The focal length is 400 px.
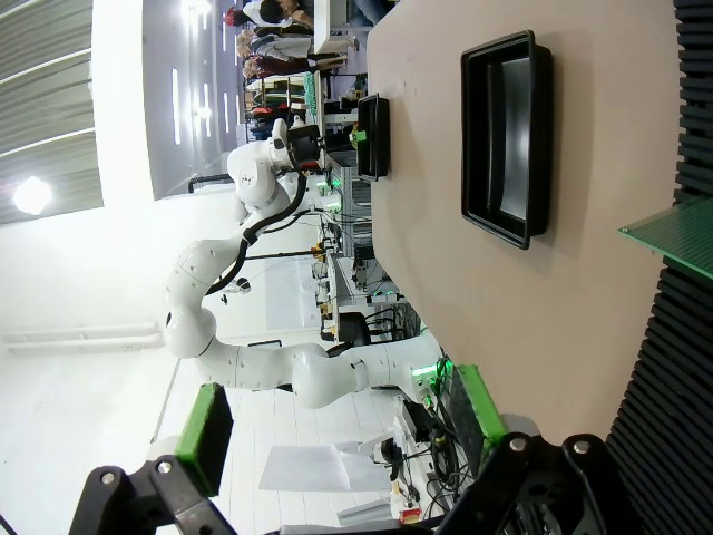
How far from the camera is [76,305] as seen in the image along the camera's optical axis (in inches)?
170.76

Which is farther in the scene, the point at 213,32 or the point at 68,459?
the point at 213,32

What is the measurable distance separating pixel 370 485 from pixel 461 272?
0.772 metres

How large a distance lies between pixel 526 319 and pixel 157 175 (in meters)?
4.792

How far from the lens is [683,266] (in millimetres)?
173

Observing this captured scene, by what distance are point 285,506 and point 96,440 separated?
6.769 ft

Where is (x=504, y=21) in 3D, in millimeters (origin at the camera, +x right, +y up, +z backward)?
(149, 264, -339)

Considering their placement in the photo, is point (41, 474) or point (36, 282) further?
point (36, 282)

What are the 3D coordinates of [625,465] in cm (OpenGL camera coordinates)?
(18.6, -13.2, -21.6)

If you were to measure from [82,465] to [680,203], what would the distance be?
416.9cm

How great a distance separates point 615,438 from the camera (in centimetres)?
22.9

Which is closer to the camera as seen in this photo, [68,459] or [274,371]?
[274,371]

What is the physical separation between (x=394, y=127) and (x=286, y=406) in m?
3.520

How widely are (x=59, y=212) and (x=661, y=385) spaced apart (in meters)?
5.428

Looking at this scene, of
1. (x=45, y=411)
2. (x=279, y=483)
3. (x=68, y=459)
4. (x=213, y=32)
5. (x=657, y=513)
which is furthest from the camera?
(x=213, y=32)

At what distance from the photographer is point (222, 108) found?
22.528 ft

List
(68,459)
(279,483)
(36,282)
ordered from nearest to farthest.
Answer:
(279,483) → (68,459) → (36,282)

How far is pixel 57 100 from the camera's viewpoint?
3.403m

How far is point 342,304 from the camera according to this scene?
3100 mm

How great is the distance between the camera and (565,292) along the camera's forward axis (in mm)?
320

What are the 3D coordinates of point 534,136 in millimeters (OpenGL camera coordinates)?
(145, 117, -299)

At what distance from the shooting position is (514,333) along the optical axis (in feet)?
1.367

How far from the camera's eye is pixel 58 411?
3366 mm
